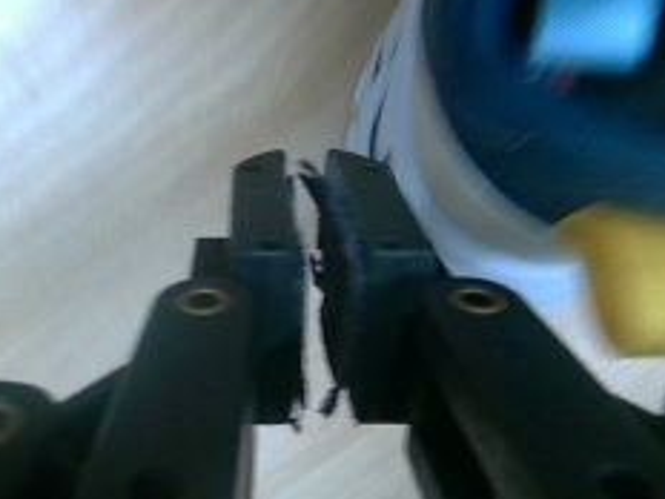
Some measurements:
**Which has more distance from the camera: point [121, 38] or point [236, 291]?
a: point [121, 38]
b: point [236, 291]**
a: point [121, 38]

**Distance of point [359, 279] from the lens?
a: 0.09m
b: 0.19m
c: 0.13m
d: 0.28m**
a: 0.09m

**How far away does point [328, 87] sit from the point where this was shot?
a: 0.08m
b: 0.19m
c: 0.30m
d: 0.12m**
b: 0.19m

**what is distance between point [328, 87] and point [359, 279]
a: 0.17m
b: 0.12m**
b: 0.12m

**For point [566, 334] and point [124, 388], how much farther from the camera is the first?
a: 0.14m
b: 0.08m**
a: 0.14m

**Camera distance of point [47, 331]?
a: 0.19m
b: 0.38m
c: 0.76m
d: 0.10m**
a: 0.19m

